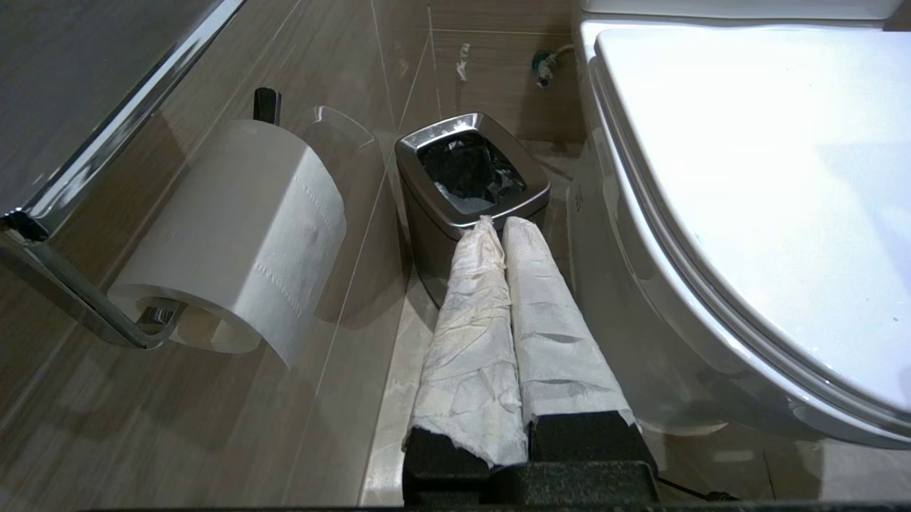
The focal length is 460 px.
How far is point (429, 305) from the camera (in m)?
0.83
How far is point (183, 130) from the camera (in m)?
0.27
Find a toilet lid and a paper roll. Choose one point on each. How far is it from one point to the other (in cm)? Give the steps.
Toilet lid: pixel (760, 123), depth ~ 46.3 cm
Paper roll: pixel (235, 253), depth ~ 19.4 cm
Gap across the image ~ 42.9 cm
Depth gap = 46.3 - 19.4 = 26.9 cm
Total distance = sqrt(gap across the image**2 + depth gap**2) = sqrt(42.9**2 + 26.9**2) = 50.6 cm
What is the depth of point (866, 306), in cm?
34.1
